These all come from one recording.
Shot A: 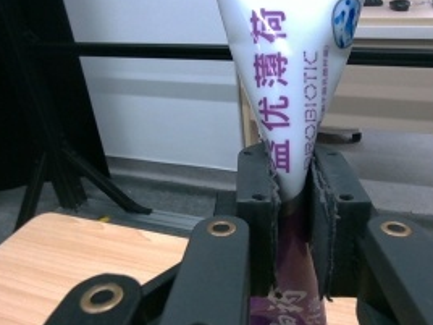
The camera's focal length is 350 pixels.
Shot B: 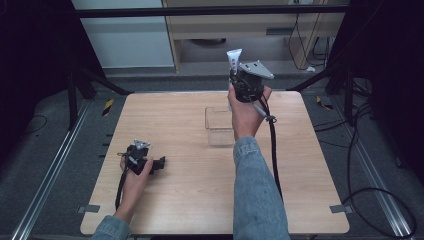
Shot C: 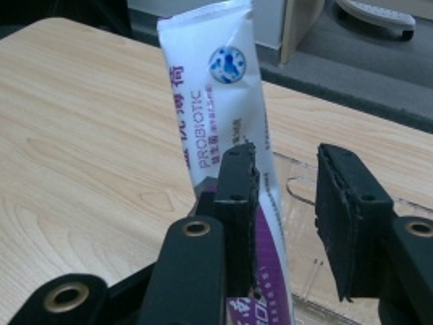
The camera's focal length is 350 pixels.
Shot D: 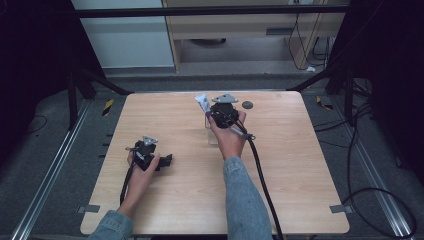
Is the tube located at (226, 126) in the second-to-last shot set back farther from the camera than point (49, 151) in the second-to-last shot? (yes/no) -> no
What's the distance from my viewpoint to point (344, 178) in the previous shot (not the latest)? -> The z-distance from the camera to point (344, 178) in the previous shot (not the latest) is 0.08 meters.
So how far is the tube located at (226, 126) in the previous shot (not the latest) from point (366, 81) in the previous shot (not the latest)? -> The distance separating the tube located at (226, 126) in the previous shot (not the latest) and point (366, 81) in the previous shot (not the latest) is roughly 1.37 meters.
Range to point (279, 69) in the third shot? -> Measured from the camera, point (279, 69) in the third shot is 1.39 meters away.
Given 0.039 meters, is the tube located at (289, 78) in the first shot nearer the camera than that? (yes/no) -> no
